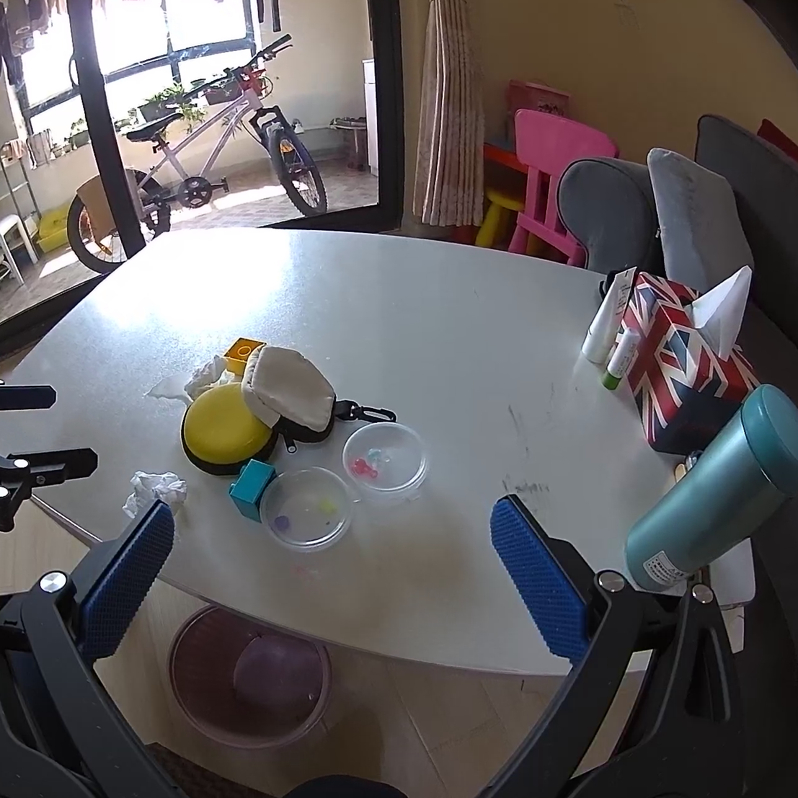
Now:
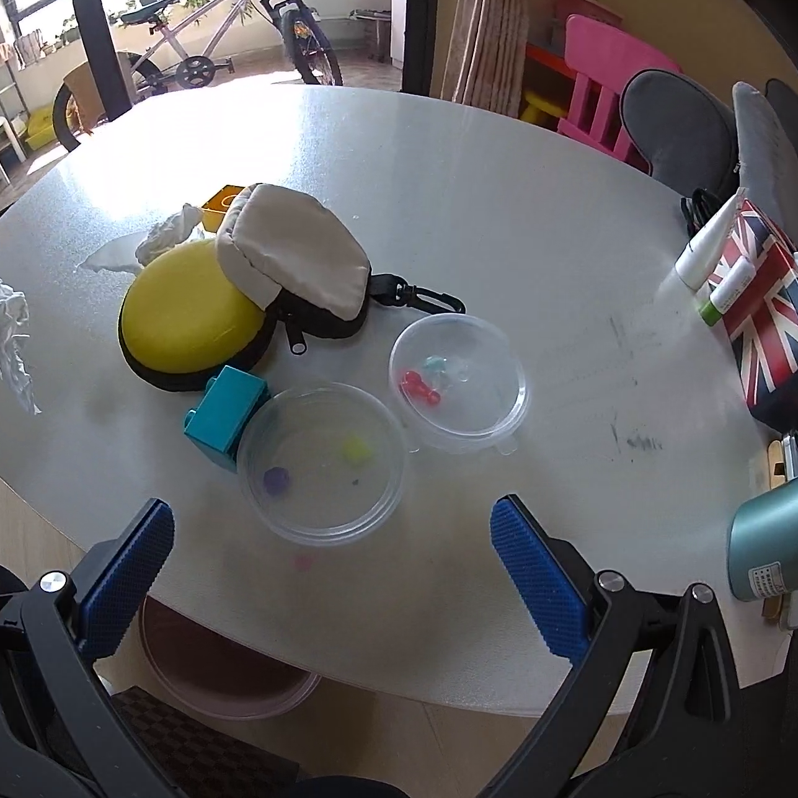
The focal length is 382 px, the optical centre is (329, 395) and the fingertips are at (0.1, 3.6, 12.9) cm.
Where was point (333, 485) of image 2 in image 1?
[314, 524]
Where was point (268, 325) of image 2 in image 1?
[274, 436]
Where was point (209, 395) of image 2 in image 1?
[242, 475]
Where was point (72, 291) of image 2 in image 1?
[133, 408]
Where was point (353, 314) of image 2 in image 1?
[323, 428]
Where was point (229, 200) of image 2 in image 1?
[243, 352]
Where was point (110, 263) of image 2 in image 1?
[165, 393]
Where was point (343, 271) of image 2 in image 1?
[317, 401]
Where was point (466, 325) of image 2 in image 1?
[392, 429]
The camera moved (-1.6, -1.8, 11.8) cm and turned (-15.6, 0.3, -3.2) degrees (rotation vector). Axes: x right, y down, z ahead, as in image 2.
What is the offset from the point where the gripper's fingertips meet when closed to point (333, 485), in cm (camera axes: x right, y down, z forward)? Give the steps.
In image 1: (314, 524)
Lens distortion: too large to triangulate
Depth ~ 15.2 cm
Right of the camera = (x - centre x) * depth / focal length = (333 - 329) * 15.2 / 382 = 0.2 cm
Down from the camera = (y - centre y) * depth / focal length = (485 - 395) * 15.2 / 382 = 3.6 cm
Offset = (right, down, depth) - fingertips = (0.2, 3.6, 15.2) - (0.1, 3.6, 12.9) = (0.1, 0.0, 2.3) cm
If I closed now, would that point be between the fingertips? no
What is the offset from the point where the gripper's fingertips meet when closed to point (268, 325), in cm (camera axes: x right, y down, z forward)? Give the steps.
In image 1: (274, 436)
Lens distortion: small
With the camera's turn undone = (274, 436) rotated by (15.6, -0.3, 3.2) degrees = (272, 328)
Disparity in x = 272 - 268 = 4 px, too small to triangulate
Depth ~ 15.8 cm
Right of the camera = (x - centre x) * depth / focal length = (268 - 329) * 15.8 / 382 = -2.5 cm
Down from the camera = (y - centre y) * depth / focal length = (325 - 395) * 15.8 / 382 = -2.9 cm
Offset = (right, down, depth) - fingertips = (-2.5, -2.9, 15.8) - (0.1, 3.6, 12.9) = (-2.6, -6.5, 2.9) cm
If I closed now, would that point be between the fingertips? no
